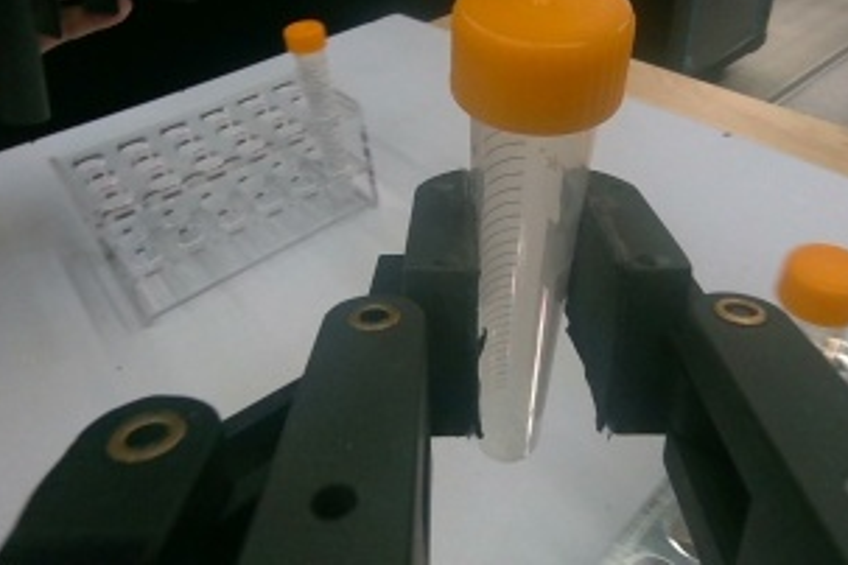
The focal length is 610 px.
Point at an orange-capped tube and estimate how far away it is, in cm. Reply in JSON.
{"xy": [541, 23], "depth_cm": 6.3}
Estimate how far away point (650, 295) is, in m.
0.076
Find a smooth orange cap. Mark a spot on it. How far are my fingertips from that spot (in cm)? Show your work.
Where the fingertips would meet: at (525, 264), depth: about 11.2 cm
Smooth orange cap: at (827, 278), depth: about 14.6 cm
Forward = object depth - fingertip depth = 14.6 - 11.2 = 3.4 cm
Right of the fingertips: about 7.6 cm
Down from the fingertips: about 0.5 cm
Total distance = sqrt(forward^2 + right^2 + down^2) = sqrt(3.4^2 + 7.6^2 + 0.5^2) = 8.3 cm
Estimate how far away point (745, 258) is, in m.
0.341
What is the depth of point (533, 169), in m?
0.076
